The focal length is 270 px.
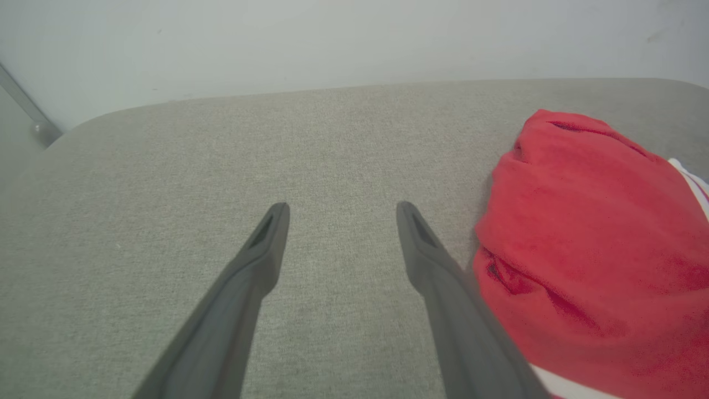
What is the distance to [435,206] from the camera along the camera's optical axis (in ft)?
0.772

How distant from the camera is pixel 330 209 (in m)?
0.234

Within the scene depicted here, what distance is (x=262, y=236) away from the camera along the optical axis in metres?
0.089

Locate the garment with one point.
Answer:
[598, 243]

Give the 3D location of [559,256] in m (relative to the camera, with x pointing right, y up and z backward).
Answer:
(0.122, -0.038, -0.156)

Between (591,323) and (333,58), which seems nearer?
(591,323)

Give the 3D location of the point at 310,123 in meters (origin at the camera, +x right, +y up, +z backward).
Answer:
(-0.051, 0.082, -0.331)

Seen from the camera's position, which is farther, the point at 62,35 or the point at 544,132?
the point at 62,35

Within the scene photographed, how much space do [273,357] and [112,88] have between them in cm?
68.9

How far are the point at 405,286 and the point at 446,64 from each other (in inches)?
21.84

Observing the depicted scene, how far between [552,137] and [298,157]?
0.761 feet

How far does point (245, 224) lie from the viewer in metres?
0.226

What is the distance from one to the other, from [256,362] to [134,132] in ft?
1.085

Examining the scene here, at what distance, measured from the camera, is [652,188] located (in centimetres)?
17.4

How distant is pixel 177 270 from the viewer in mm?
200

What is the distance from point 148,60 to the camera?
527 mm

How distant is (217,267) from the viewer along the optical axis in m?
0.200

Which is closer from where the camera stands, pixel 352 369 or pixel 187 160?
pixel 352 369
